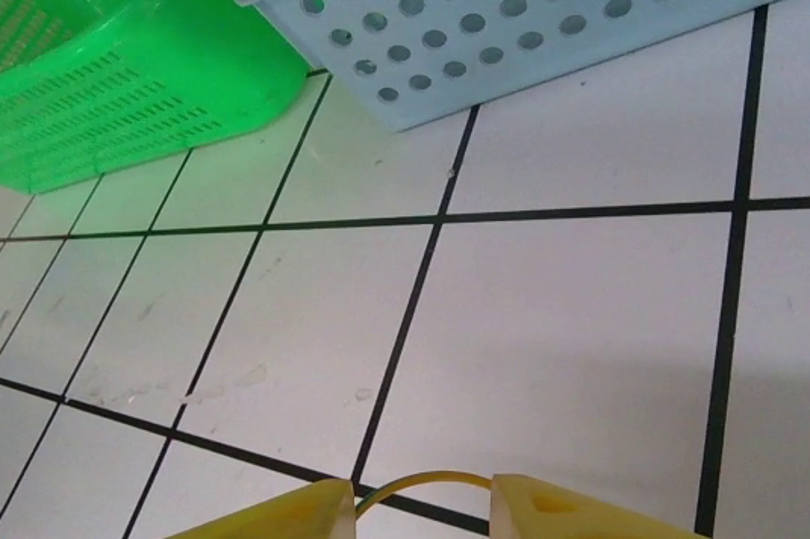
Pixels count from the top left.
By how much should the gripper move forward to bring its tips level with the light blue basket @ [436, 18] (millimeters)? Roughly 153 millimeters
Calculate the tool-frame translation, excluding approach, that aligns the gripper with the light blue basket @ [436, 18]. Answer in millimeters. 7 millimeters to the right, then 65 millimeters up
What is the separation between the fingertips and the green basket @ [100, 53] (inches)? Roughly 9.2 inches
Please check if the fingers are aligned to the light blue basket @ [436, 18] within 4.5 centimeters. No
